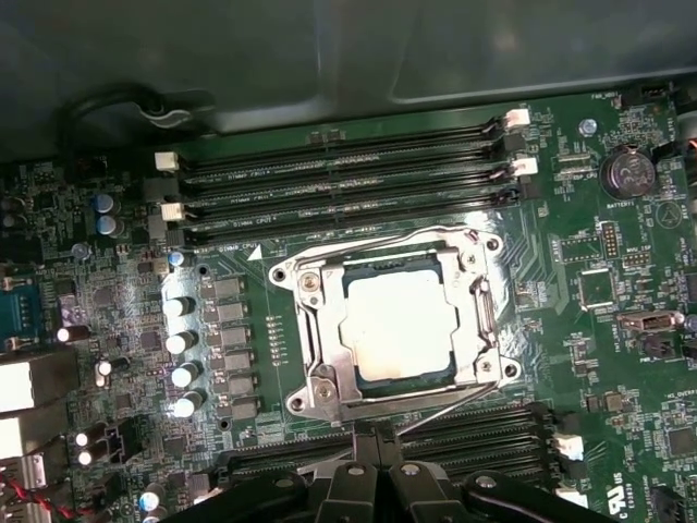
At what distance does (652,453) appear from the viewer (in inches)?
7.55

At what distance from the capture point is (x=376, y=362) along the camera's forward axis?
17.9 cm

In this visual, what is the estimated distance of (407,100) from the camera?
0.599 feet

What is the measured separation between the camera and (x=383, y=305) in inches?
7.05

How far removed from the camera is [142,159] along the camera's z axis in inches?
7.26

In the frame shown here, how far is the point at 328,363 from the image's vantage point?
7.07 inches

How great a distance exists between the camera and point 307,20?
4.72 inches

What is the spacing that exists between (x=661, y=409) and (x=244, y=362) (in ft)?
0.61

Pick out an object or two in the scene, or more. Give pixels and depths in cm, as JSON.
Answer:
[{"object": "cpu cover", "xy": [482, 315], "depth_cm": 18.4}]

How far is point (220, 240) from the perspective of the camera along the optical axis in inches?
7.21

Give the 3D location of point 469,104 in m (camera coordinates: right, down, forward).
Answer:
(0.054, -0.072, 0.191)

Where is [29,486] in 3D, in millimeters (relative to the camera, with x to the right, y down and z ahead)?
(-123, 84, 164)

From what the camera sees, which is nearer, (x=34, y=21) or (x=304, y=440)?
(x=34, y=21)

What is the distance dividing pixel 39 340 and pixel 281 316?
101 mm

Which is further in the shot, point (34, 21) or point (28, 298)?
point (28, 298)

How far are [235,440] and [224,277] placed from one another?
0.07 metres

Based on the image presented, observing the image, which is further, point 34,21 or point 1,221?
point 1,221

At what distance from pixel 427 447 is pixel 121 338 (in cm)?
13.8
